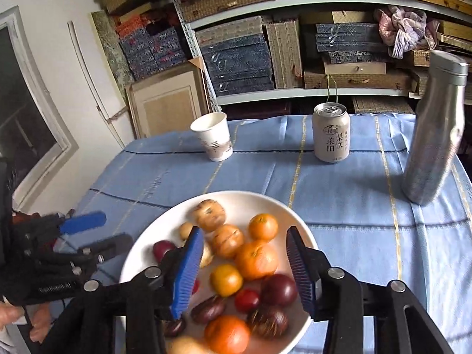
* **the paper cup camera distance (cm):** 42.9
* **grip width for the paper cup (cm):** 5.8
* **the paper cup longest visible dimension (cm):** 10.2
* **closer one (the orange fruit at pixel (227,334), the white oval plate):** orange fruit
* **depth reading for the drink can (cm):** 30.3
